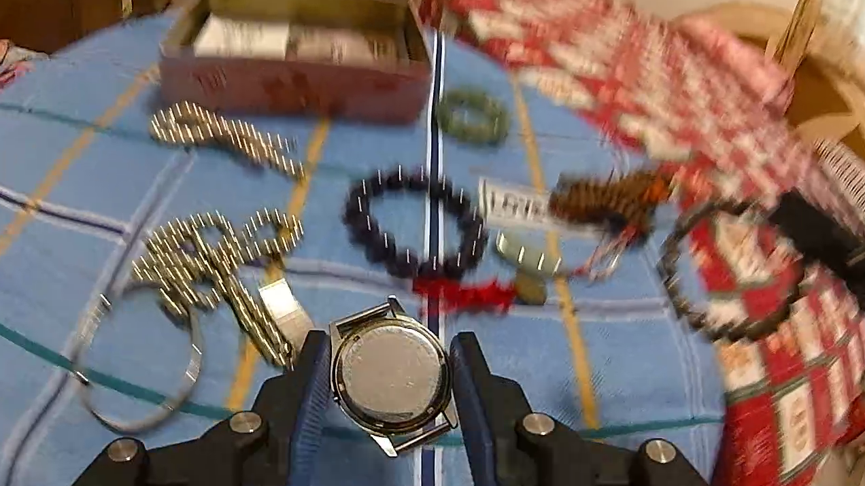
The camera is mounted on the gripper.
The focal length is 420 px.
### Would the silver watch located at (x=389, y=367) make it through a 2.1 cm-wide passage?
No

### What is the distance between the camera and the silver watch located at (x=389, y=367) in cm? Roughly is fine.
11 cm

